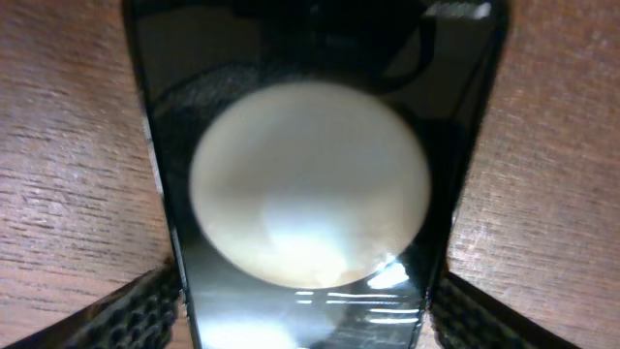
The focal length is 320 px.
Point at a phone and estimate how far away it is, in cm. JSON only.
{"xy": [412, 49], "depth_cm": 6.6}
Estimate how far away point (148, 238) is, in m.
0.091
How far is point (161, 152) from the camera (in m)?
0.077
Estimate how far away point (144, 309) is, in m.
0.079
